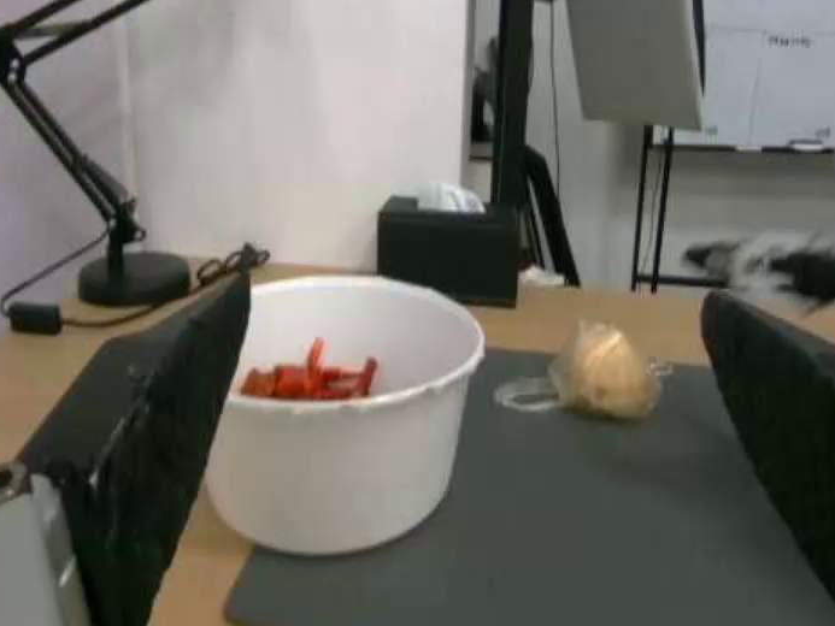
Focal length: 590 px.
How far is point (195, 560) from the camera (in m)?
0.383
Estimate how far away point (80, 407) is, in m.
0.085
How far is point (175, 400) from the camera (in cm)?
9.6
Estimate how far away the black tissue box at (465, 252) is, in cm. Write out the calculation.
Actual size ≈ 19.2 cm
Endpoints: (379, 243), (519, 259)
Apparent size = √((519 - 379)² + (259 - 243)²) = 141 px
Depth = focal length × actual size / apparent size = 590 × 19.2 / 141 = 80.3 cm
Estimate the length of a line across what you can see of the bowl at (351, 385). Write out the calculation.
Actual size ≈ 21.5 cm
Endpoints: (308, 554), (379, 279)
Apparent size = √((379 - 308)² + (554 - 279)²) = 284 px
